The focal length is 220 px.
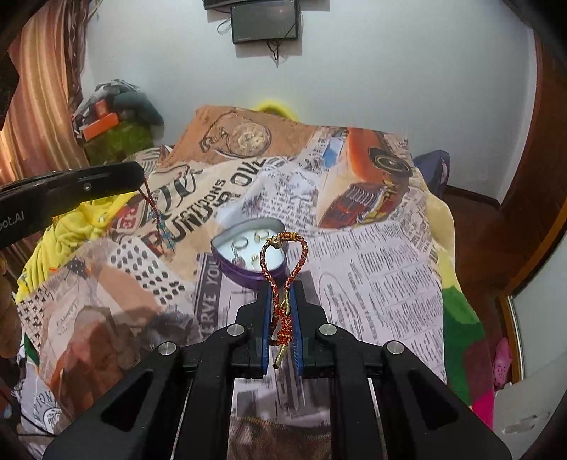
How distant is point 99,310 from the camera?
0.588ft

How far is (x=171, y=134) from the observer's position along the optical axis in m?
1.509

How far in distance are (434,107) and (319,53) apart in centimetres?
82.1

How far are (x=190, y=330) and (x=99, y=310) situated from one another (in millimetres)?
117

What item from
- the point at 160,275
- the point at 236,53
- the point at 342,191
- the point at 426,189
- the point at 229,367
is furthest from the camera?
the point at 236,53

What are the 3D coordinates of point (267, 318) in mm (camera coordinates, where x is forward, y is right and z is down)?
(87, -4, 35)

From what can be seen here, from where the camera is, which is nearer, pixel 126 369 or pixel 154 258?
pixel 126 369

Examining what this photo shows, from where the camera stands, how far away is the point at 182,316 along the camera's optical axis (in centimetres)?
20.6

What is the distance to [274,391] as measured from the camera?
154 mm

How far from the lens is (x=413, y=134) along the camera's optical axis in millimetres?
1161

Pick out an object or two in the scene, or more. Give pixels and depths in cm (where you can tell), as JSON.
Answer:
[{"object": "red-and-gold braided bracelet", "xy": [284, 262]}, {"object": "purple heart-shaped tin", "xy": [245, 274], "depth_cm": 24.3}, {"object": "bedspread", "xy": [383, 269], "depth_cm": 25.8}]

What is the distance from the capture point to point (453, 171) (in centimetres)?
123.5

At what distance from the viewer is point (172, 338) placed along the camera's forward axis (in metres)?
0.182

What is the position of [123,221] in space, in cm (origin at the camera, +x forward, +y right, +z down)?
(36.6, -31.2, -2.5)

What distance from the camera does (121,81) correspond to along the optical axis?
1.030 meters

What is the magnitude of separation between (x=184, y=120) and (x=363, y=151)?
4.619 feet

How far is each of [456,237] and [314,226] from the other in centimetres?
134.1

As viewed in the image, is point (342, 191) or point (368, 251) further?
point (342, 191)
